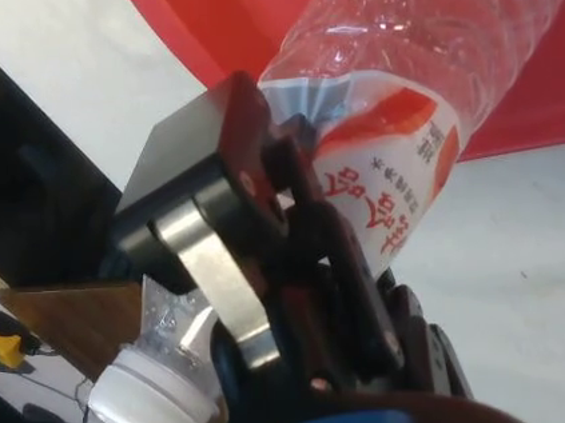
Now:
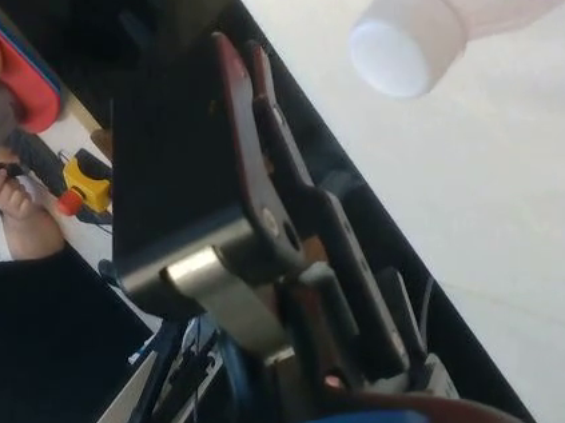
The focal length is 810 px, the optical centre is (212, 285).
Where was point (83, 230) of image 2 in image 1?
[1, 378]
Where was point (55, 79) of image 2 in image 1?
out of view
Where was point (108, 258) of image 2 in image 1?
[33, 401]
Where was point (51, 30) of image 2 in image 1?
out of view
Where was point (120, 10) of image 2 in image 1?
[23, 147]
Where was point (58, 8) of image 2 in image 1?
out of view
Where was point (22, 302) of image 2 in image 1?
out of view
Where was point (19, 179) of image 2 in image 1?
out of view
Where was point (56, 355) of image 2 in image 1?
out of view
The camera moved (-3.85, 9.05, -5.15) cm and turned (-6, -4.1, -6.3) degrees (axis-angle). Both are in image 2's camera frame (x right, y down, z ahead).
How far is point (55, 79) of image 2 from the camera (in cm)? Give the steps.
In image 1: out of view, so can't triangulate
Depth ≈ 121.0 cm
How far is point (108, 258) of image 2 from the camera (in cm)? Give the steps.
In image 1: (33, 401)
Lens distortion: small
Corrected for the turn = (33, 401) rotated by (6, 4.1, 6.3) degrees = (87, 298)
Disparity in y = 298 − 258 = 40 px
Pixels from centre = 298 − 285 = 13 px
Depth = (focal length × move down − pixels from centre × move ahead) ÷ disparity = (810 × 9.05 − 13 × (-5.15)) ÷ 40 = (7330.5 − (-66.95)) ÷ 40 = 7397.45 ÷ 40 = 184.9 cm
